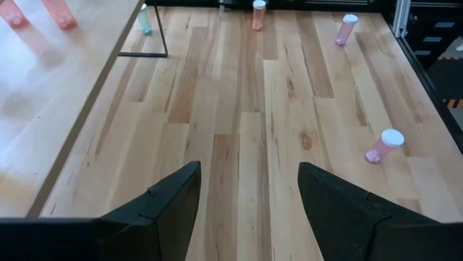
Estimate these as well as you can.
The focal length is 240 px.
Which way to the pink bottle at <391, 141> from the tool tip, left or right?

right

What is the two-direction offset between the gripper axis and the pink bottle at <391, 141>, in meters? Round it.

right: 0.20 meters / down: 0.06 meters

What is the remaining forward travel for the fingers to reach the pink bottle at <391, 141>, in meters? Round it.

approximately 0.20 meters

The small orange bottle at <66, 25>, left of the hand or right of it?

left

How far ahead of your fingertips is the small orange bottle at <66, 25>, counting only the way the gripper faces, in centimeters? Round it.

approximately 24 centimeters

